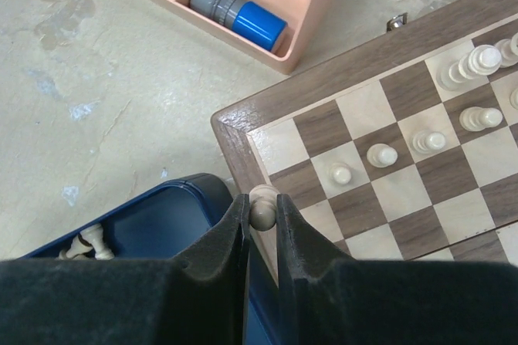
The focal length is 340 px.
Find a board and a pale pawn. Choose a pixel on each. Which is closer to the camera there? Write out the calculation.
Board: pixel (480, 201), depth ≈ 21.3 cm
Pale pawn: pixel (478, 118), depth ≈ 19.2 cm
Depths: 19.2 < 21.3
Answer: pale pawn
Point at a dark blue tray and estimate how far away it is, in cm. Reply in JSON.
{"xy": [157, 223], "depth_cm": 26.7}
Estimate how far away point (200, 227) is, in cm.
26.3
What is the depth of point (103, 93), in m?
0.269
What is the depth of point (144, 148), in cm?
26.7
